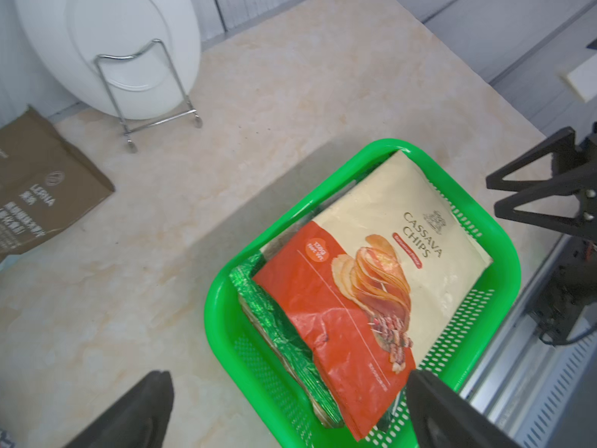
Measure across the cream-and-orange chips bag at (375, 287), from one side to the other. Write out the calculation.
Physical span ≈ 18.8 cm
Edges: (318, 215), (427, 352)
Apparent span = √((427 - 318)² + (352 - 215)²) = 175 px
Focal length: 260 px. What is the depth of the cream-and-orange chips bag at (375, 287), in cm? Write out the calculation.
Depth = focal length × physical span / apparent span = 260 × 18.8 / 175 = 27.9 cm
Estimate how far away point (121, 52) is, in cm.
31.5
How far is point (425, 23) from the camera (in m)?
0.625
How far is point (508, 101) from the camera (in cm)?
59.4
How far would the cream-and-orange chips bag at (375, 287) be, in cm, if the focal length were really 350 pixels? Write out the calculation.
Depth = focal length × physical span / apparent span = 350 × 18.8 / 175 = 37.6 cm
